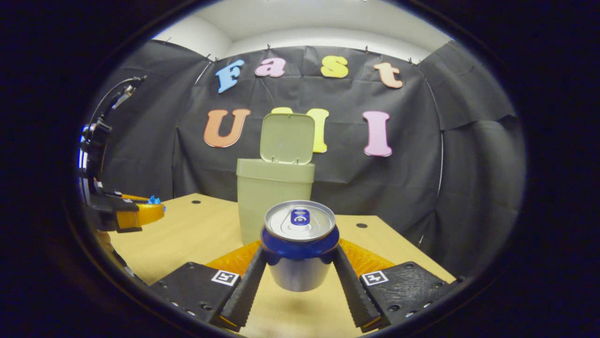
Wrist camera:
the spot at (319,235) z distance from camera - 94 millimetres
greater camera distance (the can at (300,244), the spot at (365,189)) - the spot at (365,189)
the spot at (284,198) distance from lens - 358 millimetres
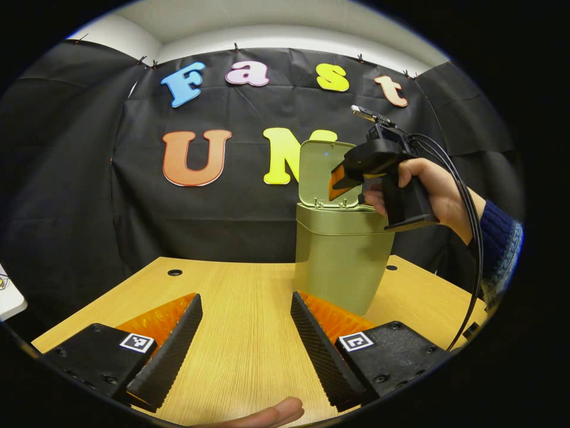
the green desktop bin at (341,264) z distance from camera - 322 millimetres
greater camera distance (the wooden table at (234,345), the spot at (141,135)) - the spot at (141,135)
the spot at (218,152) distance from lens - 714 millimetres
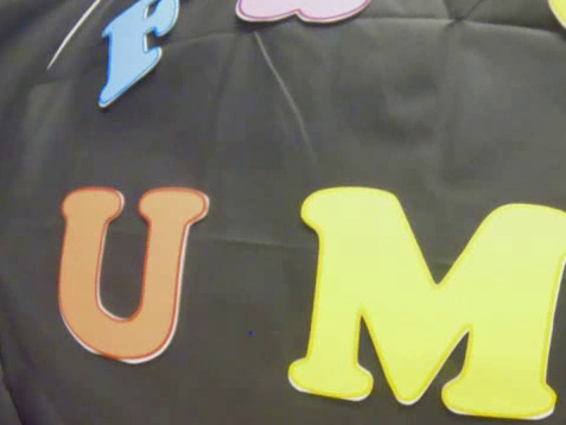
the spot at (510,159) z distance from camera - 394 millimetres
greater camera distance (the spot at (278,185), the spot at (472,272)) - the spot at (278,185)
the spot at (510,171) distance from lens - 392 millimetres
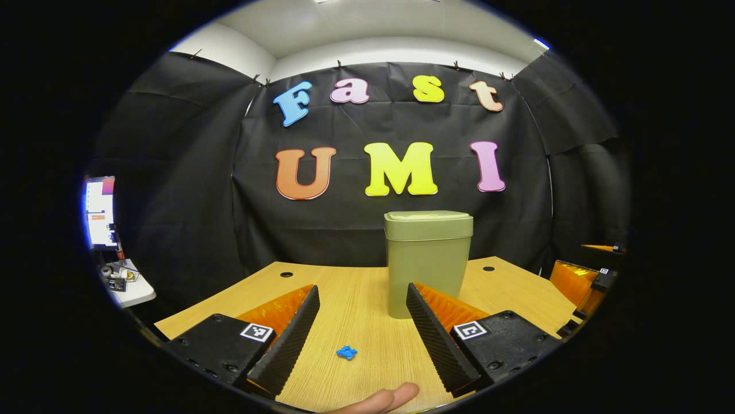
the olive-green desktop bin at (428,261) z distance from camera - 324 millimetres
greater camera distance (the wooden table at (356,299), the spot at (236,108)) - the spot at (236,108)
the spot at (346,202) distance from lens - 818 millimetres
